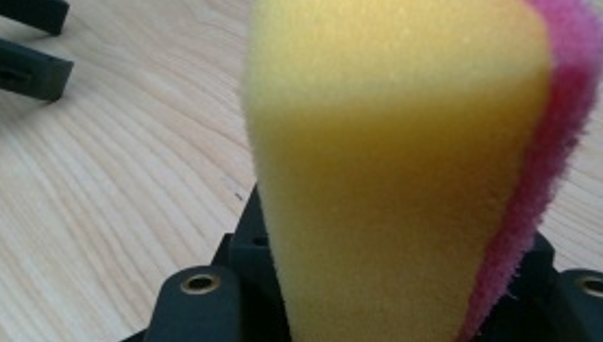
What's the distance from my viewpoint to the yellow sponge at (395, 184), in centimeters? I'd estimate 4.0 centimeters.
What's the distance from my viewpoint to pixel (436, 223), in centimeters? I'd estimate 4.3 centimeters.
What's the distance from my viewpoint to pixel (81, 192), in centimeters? I'd estimate 21.2 centimeters.
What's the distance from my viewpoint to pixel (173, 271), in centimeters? I'd estimate 17.7 centimeters.
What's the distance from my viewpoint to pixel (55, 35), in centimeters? I'd estimate 31.5 centimeters.
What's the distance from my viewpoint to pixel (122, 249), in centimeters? I'd estimate 18.8 centimeters.
